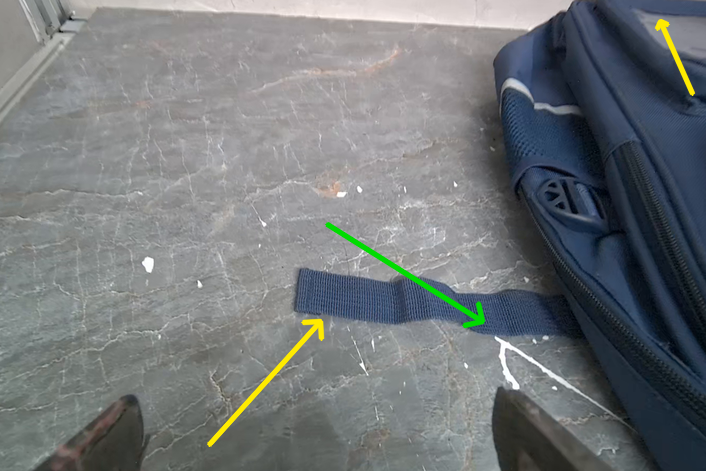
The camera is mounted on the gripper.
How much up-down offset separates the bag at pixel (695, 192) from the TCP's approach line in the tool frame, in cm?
up: 1.8cm
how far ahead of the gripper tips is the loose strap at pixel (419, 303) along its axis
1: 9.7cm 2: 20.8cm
1
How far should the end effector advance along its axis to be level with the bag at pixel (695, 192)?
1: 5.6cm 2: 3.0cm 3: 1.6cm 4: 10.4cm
4
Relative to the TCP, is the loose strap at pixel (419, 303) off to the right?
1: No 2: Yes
2
